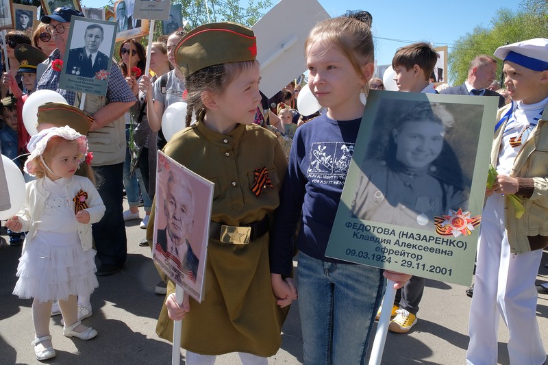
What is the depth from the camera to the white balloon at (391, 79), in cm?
576.2
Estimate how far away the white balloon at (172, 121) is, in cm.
341.6
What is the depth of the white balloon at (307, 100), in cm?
539.5
